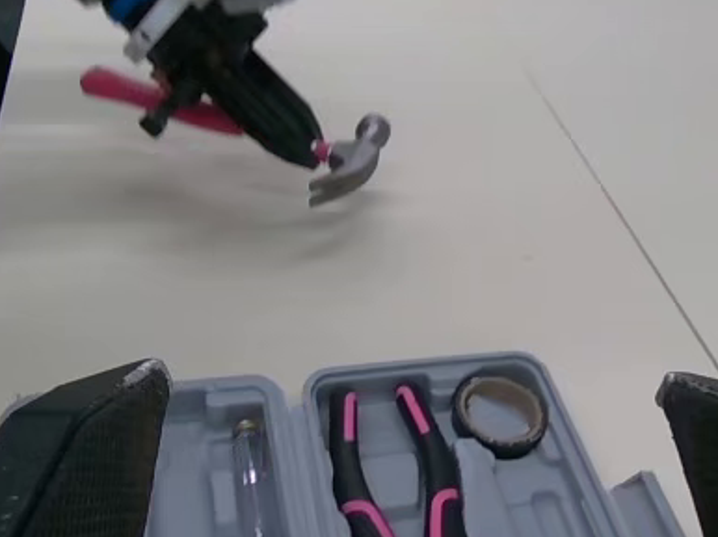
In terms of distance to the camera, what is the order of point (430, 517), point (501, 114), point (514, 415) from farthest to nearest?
point (501, 114)
point (514, 415)
point (430, 517)

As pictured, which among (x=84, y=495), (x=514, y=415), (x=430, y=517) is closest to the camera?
(x=84, y=495)

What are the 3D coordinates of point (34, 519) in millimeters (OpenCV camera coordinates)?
(-27, 21, 59)

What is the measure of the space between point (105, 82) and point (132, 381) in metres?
0.358

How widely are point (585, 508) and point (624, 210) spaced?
0.810 feet

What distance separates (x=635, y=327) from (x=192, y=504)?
0.876 feet

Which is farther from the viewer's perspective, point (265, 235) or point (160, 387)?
point (265, 235)

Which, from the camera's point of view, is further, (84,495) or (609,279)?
(609,279)

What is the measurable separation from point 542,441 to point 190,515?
0.157m

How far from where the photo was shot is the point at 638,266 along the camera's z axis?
0.453m

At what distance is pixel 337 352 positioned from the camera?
37.5cm

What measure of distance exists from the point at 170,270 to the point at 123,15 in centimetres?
13.1

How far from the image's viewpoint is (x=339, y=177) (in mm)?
411

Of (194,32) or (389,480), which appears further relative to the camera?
(194,32)

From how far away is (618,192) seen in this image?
500 millimetres

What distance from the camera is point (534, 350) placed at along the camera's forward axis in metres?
0.392

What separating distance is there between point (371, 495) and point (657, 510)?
11.5 centimetres

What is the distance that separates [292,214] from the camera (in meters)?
0.451

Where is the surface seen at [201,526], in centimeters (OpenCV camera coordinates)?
(-6.3, 10.3, 28.3)

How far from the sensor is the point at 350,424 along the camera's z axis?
313 millimetres

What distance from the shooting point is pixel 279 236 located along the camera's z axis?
0.434 metres

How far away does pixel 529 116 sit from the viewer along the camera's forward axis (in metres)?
0.557

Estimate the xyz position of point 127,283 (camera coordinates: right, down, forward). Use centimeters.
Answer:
(-12.5, 0.9, 39.4)
